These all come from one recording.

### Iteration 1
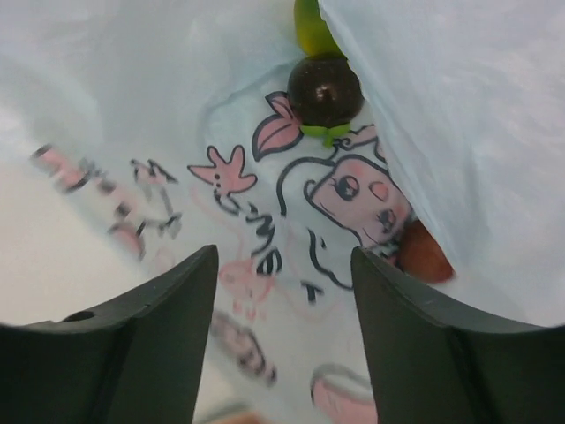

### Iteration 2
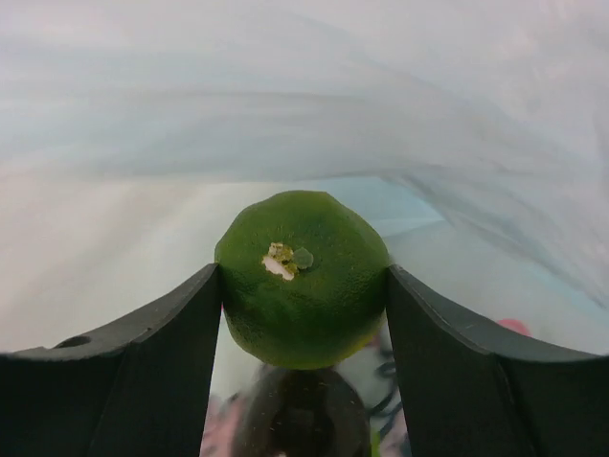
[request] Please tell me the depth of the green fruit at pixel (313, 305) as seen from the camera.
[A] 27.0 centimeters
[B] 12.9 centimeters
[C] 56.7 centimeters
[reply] [B]
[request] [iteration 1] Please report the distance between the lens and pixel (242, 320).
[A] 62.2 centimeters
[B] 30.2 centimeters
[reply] [B]
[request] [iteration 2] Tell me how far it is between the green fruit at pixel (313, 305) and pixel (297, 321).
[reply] 0.8 centimeters.
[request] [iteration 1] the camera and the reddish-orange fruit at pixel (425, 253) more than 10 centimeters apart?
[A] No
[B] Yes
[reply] [B]
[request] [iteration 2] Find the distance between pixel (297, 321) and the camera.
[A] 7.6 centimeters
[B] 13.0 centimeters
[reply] [B]
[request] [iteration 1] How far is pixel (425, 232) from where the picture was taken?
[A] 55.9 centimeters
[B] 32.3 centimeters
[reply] [B]
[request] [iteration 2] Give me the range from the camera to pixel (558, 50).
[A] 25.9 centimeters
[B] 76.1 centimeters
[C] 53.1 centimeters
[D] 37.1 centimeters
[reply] [A]
